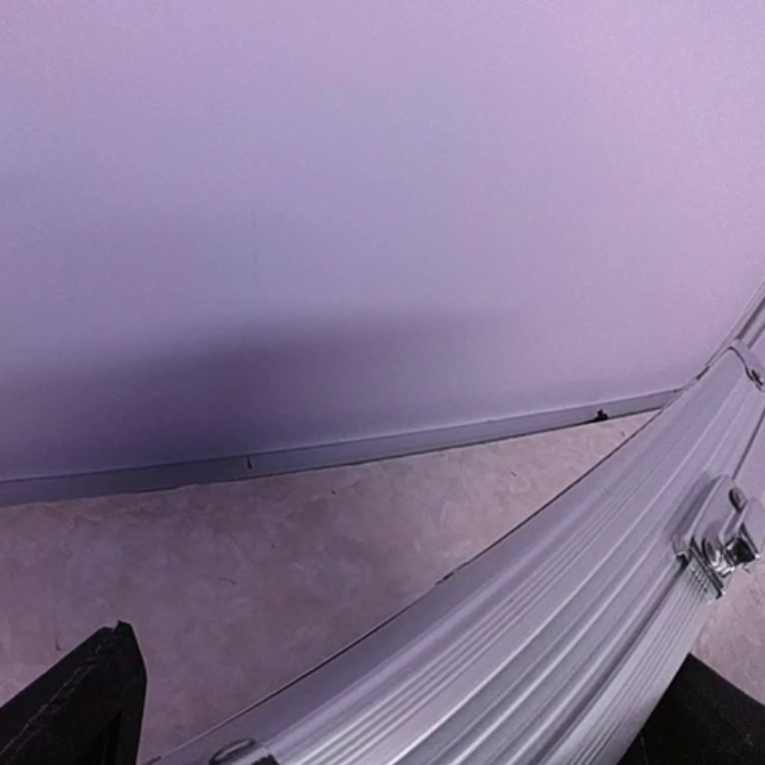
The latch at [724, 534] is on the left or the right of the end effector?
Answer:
right
